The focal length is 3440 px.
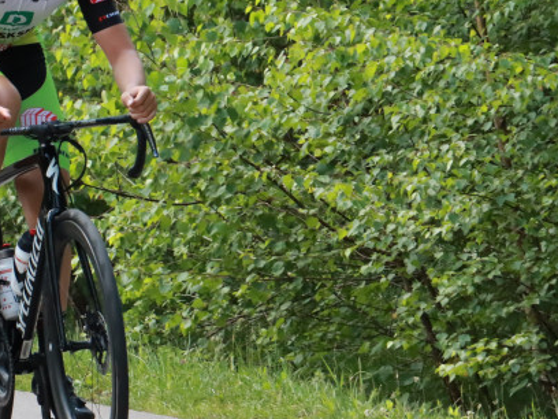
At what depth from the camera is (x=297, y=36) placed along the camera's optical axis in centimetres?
1936

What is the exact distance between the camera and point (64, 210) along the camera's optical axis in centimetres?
1188

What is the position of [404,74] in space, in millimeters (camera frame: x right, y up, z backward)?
(726, 782, -19979)

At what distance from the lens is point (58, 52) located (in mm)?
21261

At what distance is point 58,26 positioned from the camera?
23595 mm

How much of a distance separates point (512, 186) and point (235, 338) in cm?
382

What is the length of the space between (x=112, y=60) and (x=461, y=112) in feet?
25.4

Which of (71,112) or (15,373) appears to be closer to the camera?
(15,373)

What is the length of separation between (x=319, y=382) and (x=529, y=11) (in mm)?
5878

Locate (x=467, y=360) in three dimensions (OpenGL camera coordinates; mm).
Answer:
(1105, -888, -20297)

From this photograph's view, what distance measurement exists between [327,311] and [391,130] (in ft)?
11.2

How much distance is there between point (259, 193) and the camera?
20.7 meters

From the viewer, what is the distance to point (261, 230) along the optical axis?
21.6 metres

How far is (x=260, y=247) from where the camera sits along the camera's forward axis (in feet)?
70.7

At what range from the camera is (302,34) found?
63.1ft

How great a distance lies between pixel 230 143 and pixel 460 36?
5.15ft

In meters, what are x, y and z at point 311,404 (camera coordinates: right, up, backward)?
(0.14, -0.84, -14.93)

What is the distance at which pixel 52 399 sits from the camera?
12146 mm

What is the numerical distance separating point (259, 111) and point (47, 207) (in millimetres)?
7913

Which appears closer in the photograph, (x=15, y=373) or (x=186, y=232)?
(x=15, y=373)

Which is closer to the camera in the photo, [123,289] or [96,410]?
[96,410]
